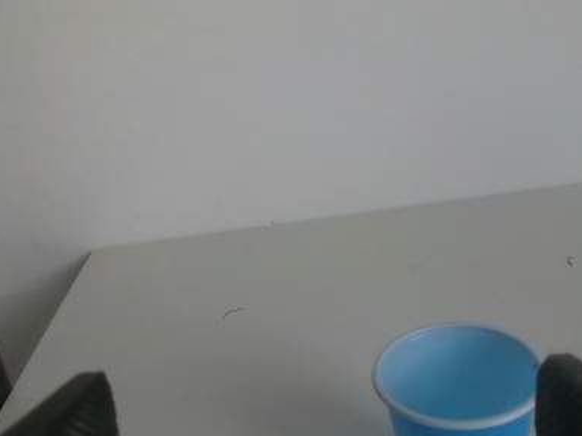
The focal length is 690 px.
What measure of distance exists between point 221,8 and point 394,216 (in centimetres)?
24.4

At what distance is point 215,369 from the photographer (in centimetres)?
46.0

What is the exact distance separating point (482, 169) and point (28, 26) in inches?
16.54

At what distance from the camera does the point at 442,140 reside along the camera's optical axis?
2.091 ft

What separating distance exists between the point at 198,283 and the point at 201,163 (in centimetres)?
12.3

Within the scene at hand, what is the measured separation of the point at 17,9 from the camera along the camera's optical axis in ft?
1.918

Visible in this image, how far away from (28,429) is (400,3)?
55.5 cm

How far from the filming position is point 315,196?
658 mm

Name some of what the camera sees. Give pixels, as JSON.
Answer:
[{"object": "cup", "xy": [456, 415]}]

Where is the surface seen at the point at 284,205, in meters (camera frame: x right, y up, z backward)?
(-0.006, 0.012, -0.661)

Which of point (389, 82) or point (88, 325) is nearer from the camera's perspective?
point (88, 325)

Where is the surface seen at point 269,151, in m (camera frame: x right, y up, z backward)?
(-0.020, 0.062, -0.641)

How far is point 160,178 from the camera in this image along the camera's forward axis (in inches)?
25.60

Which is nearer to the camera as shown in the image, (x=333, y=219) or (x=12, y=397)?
(x=12, y=397)

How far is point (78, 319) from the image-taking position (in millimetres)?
556

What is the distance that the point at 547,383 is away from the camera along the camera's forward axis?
0.110m

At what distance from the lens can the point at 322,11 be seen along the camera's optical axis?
1.946ft

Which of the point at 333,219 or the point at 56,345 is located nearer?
the point at 56,345
